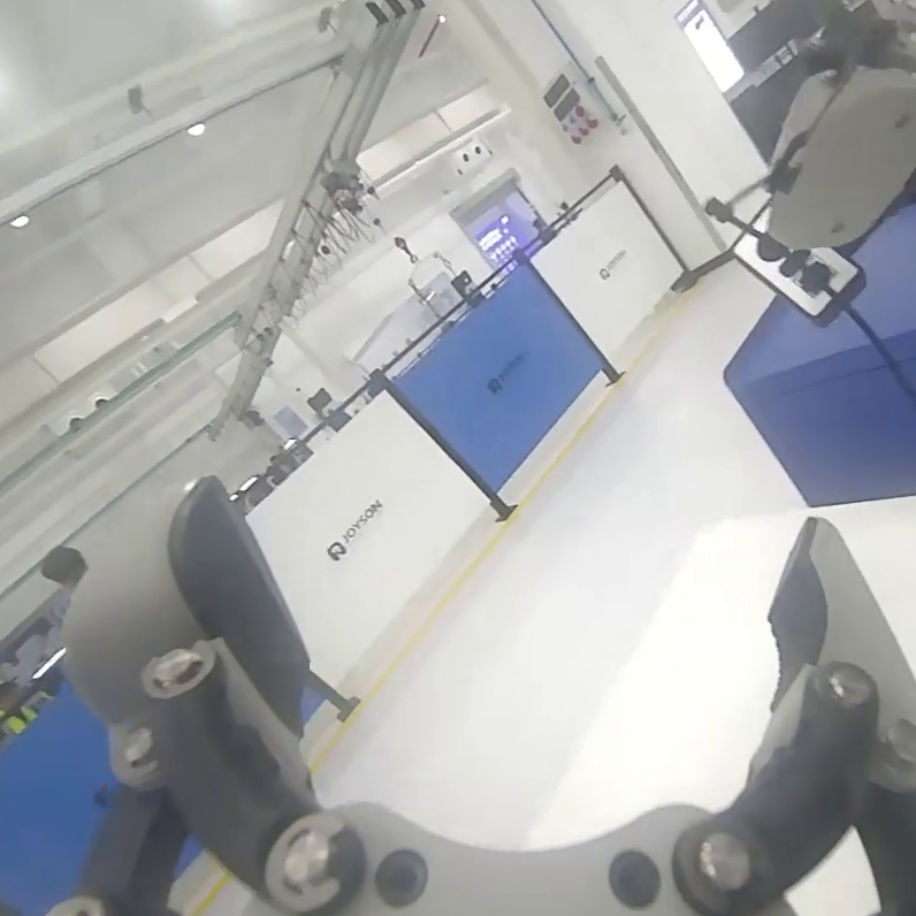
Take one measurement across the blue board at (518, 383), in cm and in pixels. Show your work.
Real size ≈ 79.7 cm
Edge pixels: (459, 322), (555, 422)
Apparent size = sqrt((555 - 459)^2 + (422 - 322)^2) = 139 px
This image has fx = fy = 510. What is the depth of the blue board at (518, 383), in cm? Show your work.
Distance from the camera = focal length * real size / apparent size = 510 * 79.7 / 139 = 292.4 cm
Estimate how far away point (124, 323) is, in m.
3.893
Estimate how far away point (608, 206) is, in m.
3.558
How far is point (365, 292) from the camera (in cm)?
419.8
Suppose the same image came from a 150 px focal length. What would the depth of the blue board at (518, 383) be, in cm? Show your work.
Distance from the camera = focal length * real size / apparent size = 150 * 79.7 / 139 = 86.0 cm
